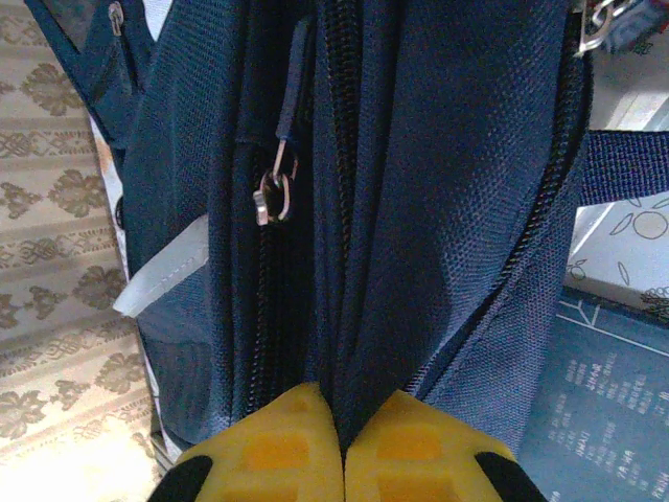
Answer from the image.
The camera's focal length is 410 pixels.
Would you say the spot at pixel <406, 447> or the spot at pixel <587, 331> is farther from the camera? The spot at pixel <587, 331>.
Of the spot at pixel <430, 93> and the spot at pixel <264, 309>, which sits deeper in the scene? My answer is the spot at pixel <264, 309>.
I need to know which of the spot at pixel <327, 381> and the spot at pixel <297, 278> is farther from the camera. The farther one is the spot at pixel <297, 278>.
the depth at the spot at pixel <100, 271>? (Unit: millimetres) 609 mm.
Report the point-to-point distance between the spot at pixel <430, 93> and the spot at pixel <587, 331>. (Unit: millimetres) I get 120 mm.
